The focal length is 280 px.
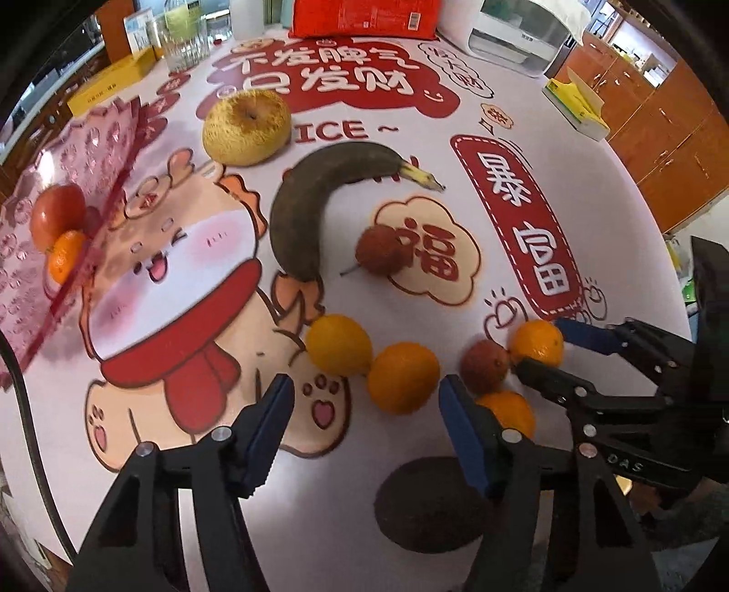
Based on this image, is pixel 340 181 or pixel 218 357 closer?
pixel 218 357

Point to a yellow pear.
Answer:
(246,126)

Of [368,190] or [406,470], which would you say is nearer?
[406,470]

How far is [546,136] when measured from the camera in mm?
291

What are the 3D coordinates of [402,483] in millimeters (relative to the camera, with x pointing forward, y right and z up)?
(116, 19, -85)

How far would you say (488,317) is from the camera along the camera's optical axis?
186 millimetres

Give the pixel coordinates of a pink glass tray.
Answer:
(89, 155)

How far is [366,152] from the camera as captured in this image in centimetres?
18.4

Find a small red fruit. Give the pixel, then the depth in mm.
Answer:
[379, 250], 160 mm

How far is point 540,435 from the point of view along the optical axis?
0.17m

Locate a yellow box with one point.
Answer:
(111,80)

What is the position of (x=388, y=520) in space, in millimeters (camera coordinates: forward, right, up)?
(108, 13, -103)

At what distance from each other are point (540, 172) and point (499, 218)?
0.13m

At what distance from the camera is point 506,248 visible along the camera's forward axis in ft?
0.68

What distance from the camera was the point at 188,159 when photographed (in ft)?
0.63

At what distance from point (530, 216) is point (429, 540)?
27.2 cm

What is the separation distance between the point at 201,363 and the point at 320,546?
13.8 centimetres

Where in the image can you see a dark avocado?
(428,505)

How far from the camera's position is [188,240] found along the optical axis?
0.17 m

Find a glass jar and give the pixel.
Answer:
(179, 41)

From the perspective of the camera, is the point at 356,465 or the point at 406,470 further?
the point at 356,465

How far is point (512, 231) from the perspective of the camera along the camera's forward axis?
0.21 metres

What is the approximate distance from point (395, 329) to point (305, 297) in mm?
59
